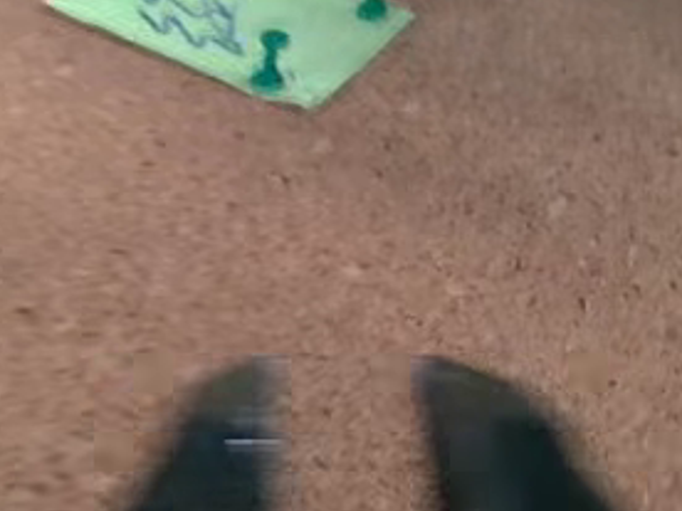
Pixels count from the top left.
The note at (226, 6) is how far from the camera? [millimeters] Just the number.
240
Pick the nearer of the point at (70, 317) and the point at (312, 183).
point at (70, 317)
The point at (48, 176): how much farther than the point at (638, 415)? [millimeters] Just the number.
25
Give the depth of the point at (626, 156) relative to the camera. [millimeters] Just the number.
215
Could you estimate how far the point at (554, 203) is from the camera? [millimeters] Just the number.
202
